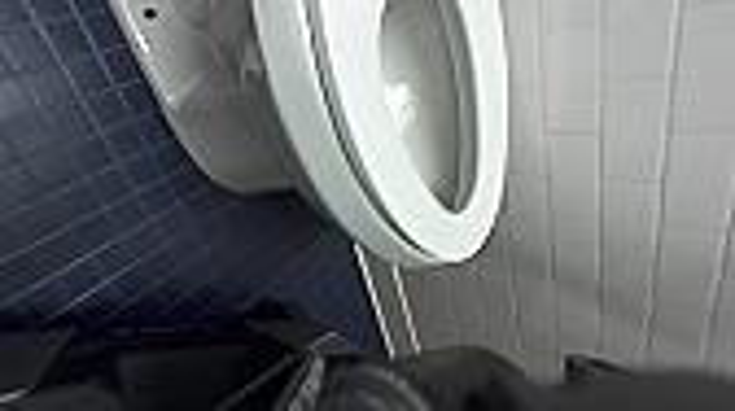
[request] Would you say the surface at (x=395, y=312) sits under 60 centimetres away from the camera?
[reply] No.
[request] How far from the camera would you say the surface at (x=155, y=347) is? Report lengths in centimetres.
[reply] 47.5
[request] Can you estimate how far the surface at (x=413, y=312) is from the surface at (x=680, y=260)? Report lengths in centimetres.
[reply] 63.5
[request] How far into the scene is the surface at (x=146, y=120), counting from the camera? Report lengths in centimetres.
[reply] 63.9
